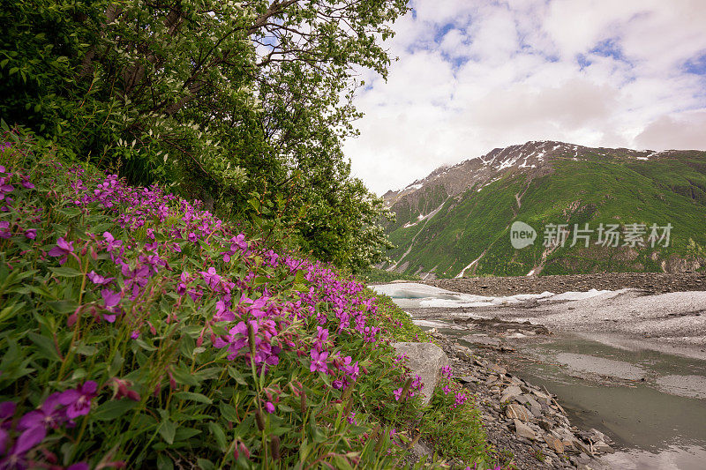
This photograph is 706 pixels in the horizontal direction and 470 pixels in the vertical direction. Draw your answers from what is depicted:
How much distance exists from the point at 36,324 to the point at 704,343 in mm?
33939

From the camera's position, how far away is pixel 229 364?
1.58 meters

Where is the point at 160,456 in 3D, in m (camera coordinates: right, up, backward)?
(-0.81, -0.93, -1.30)

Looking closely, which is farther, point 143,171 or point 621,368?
point 621,368

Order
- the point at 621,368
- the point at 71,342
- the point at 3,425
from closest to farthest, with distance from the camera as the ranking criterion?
the point at 3,425
the point at 71,342
the point at 621,368

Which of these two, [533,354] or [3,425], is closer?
[3,425]

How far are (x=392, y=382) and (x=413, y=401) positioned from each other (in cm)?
66

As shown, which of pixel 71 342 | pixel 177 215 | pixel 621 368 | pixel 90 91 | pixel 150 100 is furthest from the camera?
pixel 621 368

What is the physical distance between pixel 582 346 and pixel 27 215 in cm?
2807

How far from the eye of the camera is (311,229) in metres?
11.3

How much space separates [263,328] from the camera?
1646 mm

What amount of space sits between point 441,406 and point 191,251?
5.75m

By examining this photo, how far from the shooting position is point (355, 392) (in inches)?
126

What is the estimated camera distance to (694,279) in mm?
40031

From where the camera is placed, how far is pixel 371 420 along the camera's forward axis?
3.44m

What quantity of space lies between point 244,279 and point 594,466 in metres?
10.7

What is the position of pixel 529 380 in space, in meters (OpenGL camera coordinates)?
(8.28, -6.81, -14.48)

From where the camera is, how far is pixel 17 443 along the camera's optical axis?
76 cm

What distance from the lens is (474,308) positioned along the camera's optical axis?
4147 cm

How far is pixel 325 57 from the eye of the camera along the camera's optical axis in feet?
31.8

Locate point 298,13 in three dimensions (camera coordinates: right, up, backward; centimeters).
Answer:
(-148, 606, -847)

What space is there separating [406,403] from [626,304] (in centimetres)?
4133

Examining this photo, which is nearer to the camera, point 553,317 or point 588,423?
point 588,423
